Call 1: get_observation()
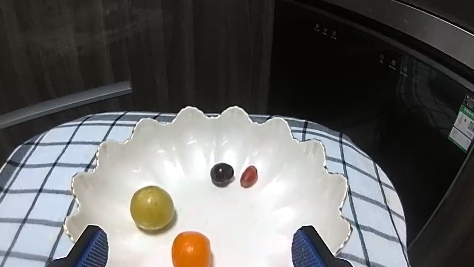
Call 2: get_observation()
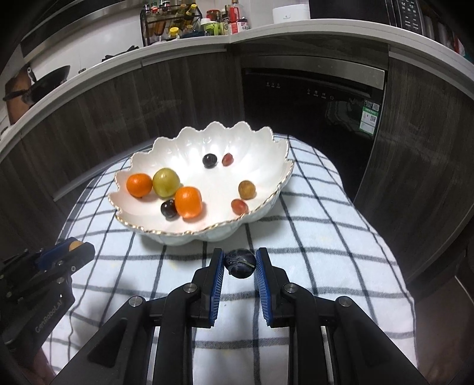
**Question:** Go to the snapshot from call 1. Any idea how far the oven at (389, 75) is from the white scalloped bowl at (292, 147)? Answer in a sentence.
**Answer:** That's roughly 294 millimetres.

